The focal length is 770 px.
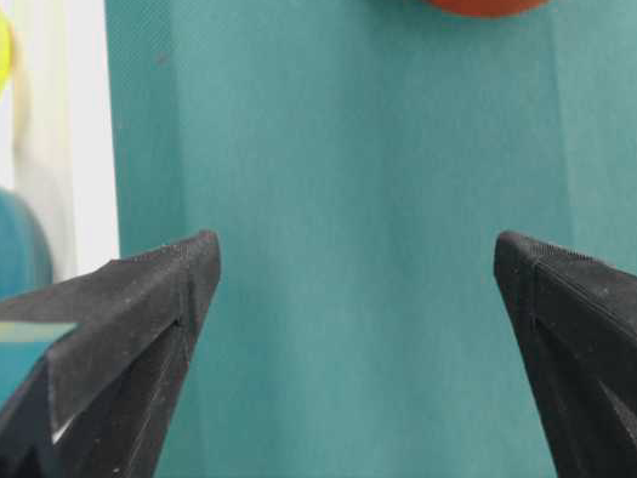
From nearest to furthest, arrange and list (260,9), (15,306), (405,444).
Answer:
1. (15,306)
2. (405,444)
3. (260,9)

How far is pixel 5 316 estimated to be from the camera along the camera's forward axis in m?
0.112

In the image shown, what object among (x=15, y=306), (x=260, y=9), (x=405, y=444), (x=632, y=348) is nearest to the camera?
(x=632, y=348)

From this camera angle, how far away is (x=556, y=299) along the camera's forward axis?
12.2 cm

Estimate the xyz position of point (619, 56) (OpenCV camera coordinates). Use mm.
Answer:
(96, -58, 242)

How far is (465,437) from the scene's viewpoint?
22.6cm

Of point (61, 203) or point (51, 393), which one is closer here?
point (51, 393)

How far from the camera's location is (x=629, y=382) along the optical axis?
95 mm

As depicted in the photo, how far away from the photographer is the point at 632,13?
0.802 ft

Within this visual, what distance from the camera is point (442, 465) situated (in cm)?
22.6

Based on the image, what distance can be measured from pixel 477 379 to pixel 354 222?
59 mm

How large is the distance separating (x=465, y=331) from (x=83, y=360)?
0.477 ft

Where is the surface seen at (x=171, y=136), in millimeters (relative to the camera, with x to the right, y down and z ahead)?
(-46, -32, 241)

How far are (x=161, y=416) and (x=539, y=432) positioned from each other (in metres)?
0.128

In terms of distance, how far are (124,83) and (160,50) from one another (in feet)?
0.051

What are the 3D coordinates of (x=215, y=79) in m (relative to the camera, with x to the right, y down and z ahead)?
(-0.033, -0.050, 0.244)

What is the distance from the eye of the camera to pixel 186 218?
237 millimetres

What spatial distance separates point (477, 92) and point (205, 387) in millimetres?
123

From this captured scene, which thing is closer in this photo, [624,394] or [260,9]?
[624,394]

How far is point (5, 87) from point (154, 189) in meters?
0.058

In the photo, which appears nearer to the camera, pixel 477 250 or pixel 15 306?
pixel 15 306

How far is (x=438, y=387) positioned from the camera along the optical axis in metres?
0.229

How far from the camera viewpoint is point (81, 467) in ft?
0.413
